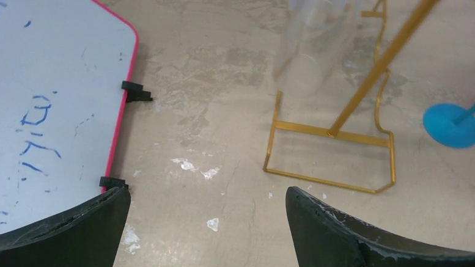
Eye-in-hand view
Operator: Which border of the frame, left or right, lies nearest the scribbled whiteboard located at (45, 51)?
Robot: left
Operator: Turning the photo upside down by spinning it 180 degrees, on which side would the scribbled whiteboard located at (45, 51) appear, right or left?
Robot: right
